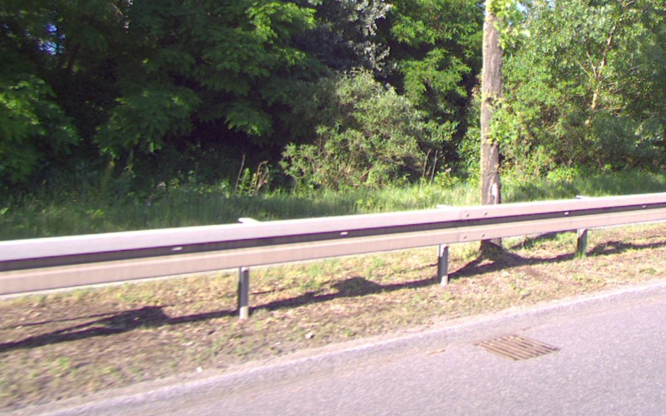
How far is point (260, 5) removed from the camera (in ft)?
40.4

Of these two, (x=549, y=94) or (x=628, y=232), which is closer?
(x=628, y=232)

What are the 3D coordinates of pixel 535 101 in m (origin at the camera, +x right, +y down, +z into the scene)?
(5.71, -2.88, 18.19)

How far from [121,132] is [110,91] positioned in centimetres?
305

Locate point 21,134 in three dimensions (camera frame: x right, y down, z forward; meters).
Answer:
(-5.26, -1.23, 11.60)

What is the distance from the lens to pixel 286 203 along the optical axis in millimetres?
10661

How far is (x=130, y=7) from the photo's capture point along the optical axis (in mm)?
12310

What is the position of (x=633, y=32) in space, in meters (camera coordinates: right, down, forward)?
(8.61, -4.81, 18.14)

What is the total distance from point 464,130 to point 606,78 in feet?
14.5

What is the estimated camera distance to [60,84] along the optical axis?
14.8 metres

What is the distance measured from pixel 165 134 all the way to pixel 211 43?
11.2 ft

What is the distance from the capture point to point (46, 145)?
13.6m

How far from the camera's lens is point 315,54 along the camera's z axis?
48.2 feet

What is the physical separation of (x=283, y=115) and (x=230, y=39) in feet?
7.52

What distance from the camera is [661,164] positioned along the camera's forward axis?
20.3 m

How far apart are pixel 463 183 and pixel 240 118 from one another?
16.2 feet

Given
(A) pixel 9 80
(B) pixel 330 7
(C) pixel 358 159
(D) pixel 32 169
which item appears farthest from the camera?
(B) pixel 330 7

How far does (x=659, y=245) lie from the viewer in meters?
7.88

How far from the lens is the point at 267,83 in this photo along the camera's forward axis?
13.8 m

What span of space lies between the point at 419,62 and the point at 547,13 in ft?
15.9

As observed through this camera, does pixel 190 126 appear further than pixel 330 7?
No

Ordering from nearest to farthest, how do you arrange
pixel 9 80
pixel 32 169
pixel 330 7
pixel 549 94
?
pixel 9 80 < pixel 32 169 < pixel 330 7 < pixel 549 94

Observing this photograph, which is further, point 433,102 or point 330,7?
point 433,102
